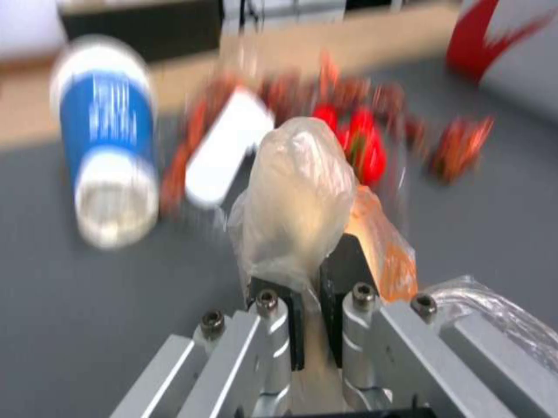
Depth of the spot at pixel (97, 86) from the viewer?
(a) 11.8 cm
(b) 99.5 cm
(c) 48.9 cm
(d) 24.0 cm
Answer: d
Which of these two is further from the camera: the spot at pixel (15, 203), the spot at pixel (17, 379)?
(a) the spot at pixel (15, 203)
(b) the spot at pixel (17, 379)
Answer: a
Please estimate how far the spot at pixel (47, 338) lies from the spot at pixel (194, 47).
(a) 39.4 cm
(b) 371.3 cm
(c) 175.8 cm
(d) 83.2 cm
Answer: a
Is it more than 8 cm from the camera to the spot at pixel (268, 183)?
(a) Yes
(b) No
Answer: a
